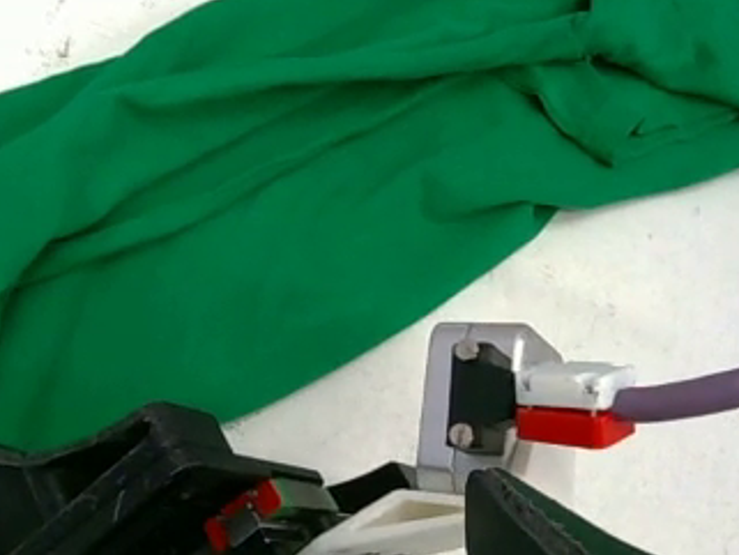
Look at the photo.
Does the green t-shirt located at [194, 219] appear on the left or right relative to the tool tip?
I'm going with left.
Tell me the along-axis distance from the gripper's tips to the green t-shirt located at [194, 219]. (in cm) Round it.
20 centimetres in the pointing direction.
